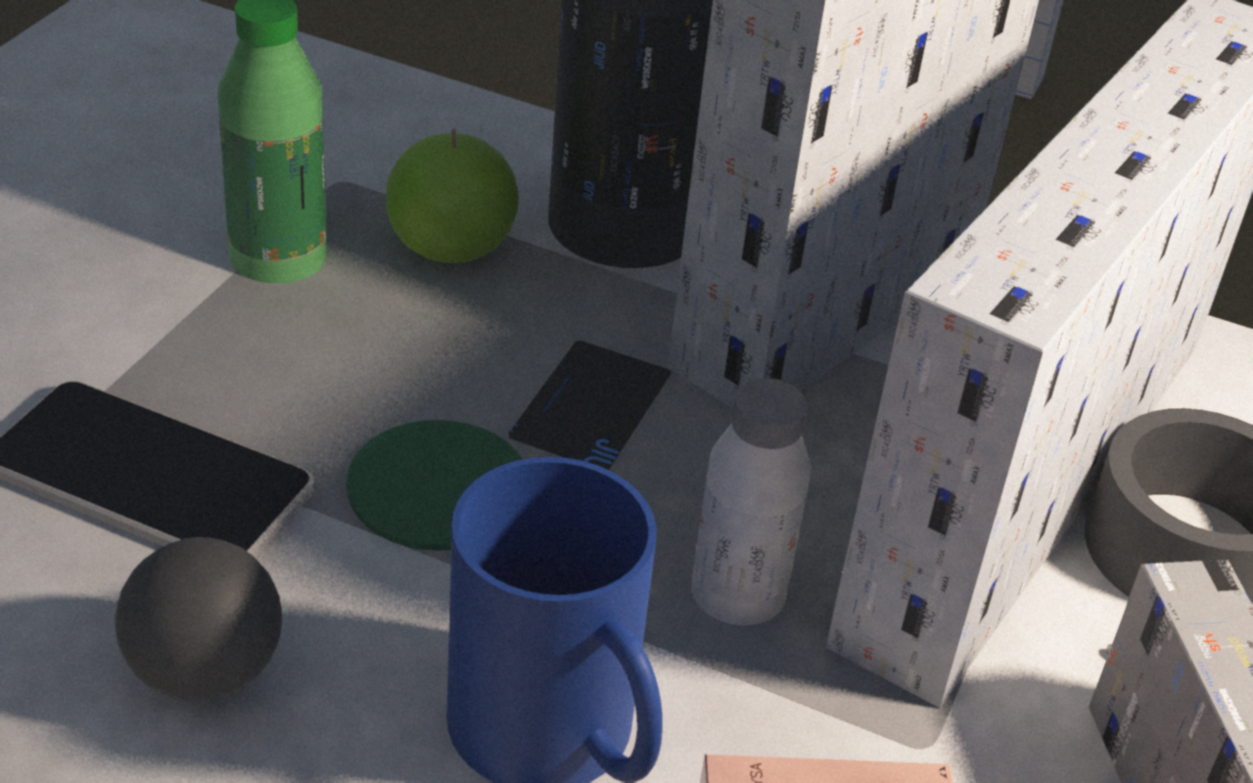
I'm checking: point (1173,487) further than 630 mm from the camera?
Yes

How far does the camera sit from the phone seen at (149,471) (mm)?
858 mm

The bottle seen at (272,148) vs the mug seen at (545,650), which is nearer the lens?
The mug

